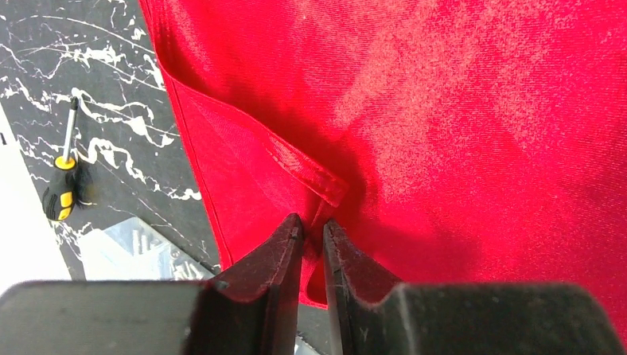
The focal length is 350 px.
does the point at (621, 125) exceed 0.2 meters in distance from the camera
no
Need depth of the point at (354, 4) from the camera. Give it in metres. Leave out the unit.
0.127
how far away is the point at (497, 24) from the camera in this shot
Give it in metres. Leave out the unit.
0.105
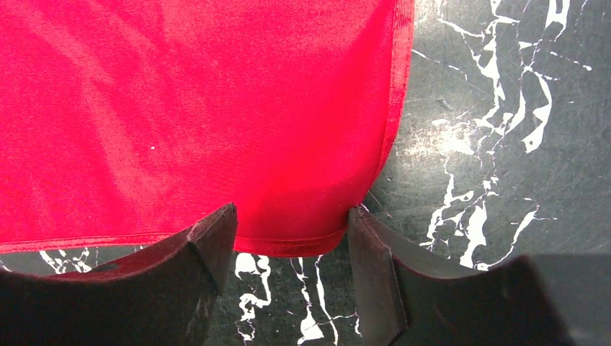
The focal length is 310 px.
does the point at (390, 77) exceed 0.059 meters in distance from the camera
yes
Need depth of the point at (150, 129) from the camera. Give it in metres. Leave out the unit.
0.170
how far away is the point at (295, 32) from the camera in this shot
Give it in metres. Leave out the unit.
0.143
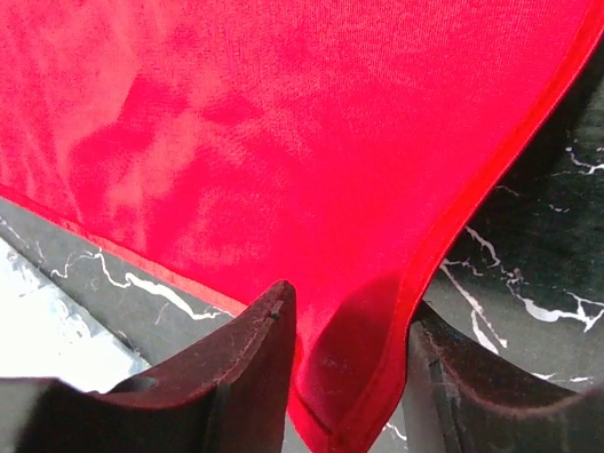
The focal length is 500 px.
does the point at (545, 188) exceed 0.2 meters in distance from the camera
no
Need depth of the point at (519, 188) from the camera. Give it in metres. Leave out the unit.
0.121
how far away is the point at (46, 65) from the camera in this shot
Give it in metres. Leave out the unit.
0.228
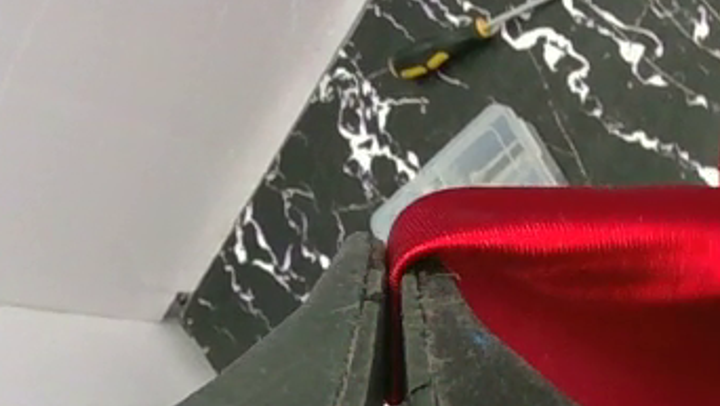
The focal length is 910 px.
does the point at (348, 264) exceed 0.2 meters in distance from the camera
no
Need depth of the point at (455, 78) from the camera. Give it in metres. Leave out the unit.
0.687
how far away is the point at (687, 108) from the camera in this shot
Give it in metres. Leave out the unit.
0.548
